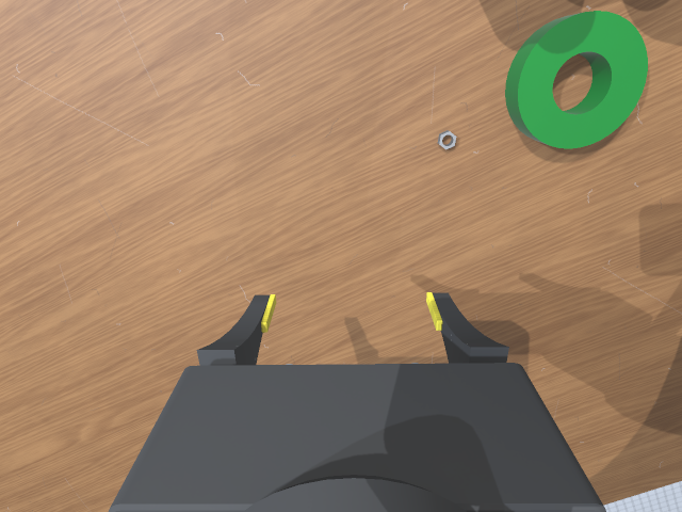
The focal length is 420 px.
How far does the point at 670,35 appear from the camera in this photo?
0.240 m

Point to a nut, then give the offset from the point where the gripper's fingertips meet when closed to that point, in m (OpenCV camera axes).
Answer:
[452,140], offset (0.064, -0.088, 0.086)

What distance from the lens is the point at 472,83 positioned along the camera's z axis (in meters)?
0.249

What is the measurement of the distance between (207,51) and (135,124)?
6.2 centimetres

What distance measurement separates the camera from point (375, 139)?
0.262 metres

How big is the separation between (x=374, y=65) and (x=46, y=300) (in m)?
0.279

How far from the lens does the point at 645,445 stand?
1.220 feet

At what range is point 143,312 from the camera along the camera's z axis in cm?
31.0

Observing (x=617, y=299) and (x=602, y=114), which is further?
(x=617, y=299)

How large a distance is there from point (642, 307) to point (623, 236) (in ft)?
0.210

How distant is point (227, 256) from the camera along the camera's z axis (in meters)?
0.293

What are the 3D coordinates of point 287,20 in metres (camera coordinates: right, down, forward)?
(-0.030, -0.131, 0.235)

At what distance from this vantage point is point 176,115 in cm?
25.5

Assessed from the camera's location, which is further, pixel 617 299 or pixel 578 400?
pixel 578 400

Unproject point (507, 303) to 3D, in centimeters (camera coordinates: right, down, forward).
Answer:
(12.3, 3.5, 31.1)

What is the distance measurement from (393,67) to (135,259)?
21.1cm

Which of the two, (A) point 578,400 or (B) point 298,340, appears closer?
(B) point 298,340

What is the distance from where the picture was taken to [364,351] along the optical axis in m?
0.327
